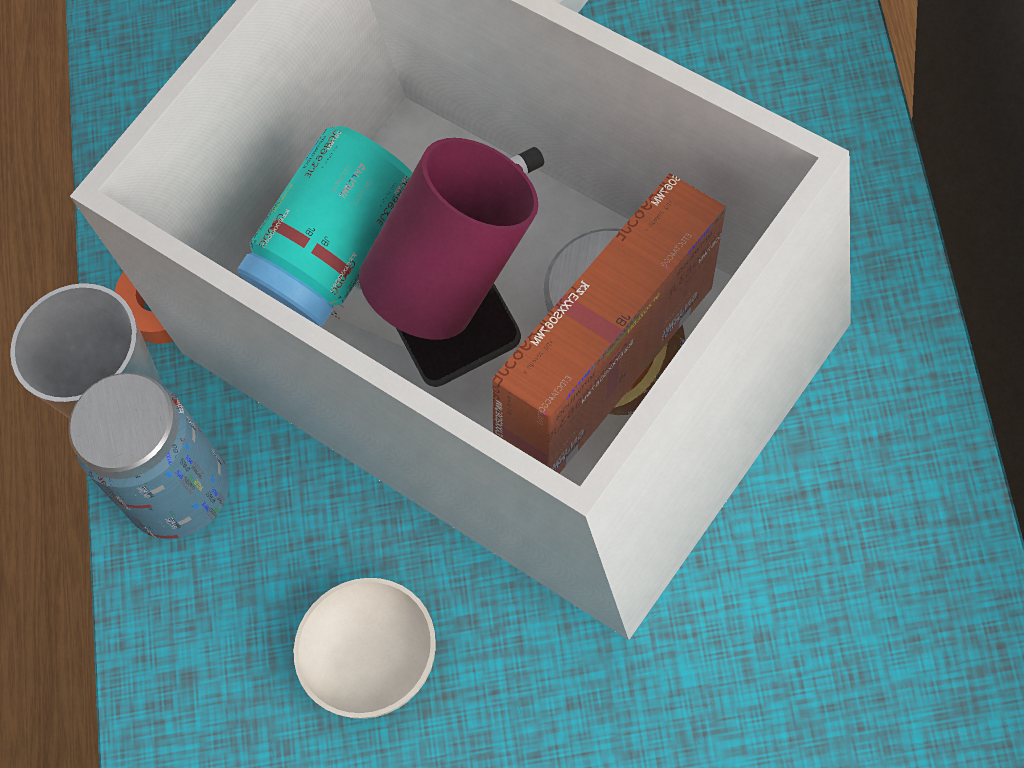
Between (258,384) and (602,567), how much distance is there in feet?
0.992

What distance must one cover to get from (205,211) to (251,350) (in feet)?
0.391

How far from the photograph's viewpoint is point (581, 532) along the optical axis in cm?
108.4

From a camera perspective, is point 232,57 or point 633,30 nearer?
point 232,57

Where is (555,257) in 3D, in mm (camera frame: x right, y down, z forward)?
(29, -85, 1327)

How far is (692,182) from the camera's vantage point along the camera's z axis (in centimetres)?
125.0

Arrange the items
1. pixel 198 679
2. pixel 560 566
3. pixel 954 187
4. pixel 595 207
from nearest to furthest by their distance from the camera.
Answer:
pixel 560 566 < pixel 198 679 < pixel 595 207 < pixel 954 187

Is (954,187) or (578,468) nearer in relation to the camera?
(578,468)

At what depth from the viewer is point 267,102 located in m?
1.290

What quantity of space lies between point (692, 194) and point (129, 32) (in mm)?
545

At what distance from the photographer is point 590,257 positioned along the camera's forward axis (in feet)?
4.329

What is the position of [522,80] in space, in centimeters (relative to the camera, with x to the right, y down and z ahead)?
(0.7, -19.7, 128.3)

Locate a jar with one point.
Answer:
(325, 223)

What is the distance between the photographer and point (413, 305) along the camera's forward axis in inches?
46.62

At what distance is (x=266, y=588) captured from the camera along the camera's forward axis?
1.299m

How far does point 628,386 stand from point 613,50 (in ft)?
0.661

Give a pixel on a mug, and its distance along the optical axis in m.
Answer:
[446,247], 1.152 m

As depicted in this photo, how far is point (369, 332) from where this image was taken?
1.362m

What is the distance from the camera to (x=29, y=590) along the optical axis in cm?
216.2
